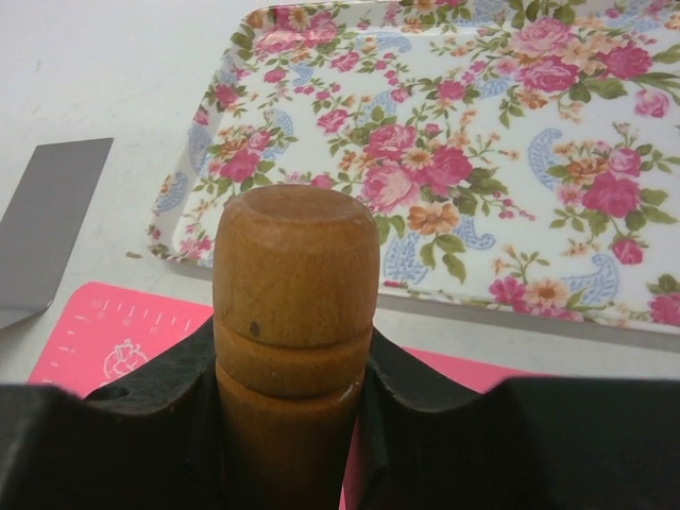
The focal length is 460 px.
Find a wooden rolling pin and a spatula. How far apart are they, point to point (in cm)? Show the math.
Wooden rolling pin: pixel (294, 276), depth ≈ 6.5 cm
Spatula: pixel (29, 252), depth ≈ 30.6 cm
Offset in the image plane ≈ 18.0 cm
Depth offset = 30.6 - 6.5 = 24.1 cm
Straight-line distance = √(offset in the image plane² + depth offset²) = √(18.0² + 24.1²) = 30.1 cm
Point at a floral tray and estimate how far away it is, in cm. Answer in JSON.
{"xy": [529, 126], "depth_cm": 25.0}
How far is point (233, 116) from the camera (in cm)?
31.3
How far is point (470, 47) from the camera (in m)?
0.29
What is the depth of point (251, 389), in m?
0.08
